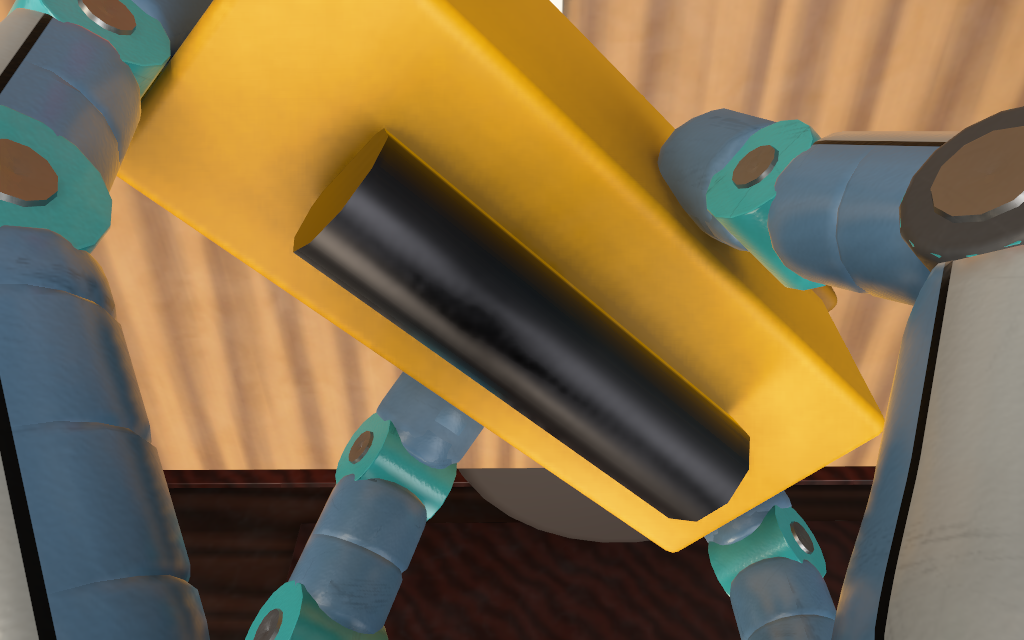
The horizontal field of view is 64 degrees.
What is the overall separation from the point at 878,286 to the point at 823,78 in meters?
0.460

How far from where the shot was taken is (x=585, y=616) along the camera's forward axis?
111.4cm

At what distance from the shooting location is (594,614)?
111.6 centimetres

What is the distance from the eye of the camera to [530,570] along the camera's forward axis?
3.851 ft

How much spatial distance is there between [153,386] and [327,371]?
0.141 meters

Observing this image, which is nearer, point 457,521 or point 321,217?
point 321,217

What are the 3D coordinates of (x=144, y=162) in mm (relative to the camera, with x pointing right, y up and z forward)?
(-40, 17, 89)

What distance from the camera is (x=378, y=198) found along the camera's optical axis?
3.08 inches

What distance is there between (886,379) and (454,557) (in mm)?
741

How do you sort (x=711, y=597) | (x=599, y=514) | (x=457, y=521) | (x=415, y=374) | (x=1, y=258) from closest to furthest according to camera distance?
(x=1, y=258), (x=415, y=374), (x=599, y=514), (x=711, y=597), (x=457, y=521)

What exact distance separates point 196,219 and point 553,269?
0.041 metres

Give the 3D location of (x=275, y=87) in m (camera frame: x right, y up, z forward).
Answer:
(-0.024, 0.024, 0.084)

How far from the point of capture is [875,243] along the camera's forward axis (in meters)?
0.070

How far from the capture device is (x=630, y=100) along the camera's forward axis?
120mm

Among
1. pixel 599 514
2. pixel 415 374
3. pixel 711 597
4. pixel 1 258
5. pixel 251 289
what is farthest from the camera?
pixel 711 597

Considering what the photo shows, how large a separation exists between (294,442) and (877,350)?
1.537 ft

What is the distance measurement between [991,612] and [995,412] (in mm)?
13

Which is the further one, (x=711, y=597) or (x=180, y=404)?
(x=711, y=597)

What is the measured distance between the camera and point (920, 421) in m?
0.053

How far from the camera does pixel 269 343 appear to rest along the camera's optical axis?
2.010 ft

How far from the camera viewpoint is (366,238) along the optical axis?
79mm

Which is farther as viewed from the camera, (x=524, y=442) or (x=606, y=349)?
(x=524, y=442)

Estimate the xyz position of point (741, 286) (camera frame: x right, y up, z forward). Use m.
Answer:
(0.028, 0.004, 0.100)
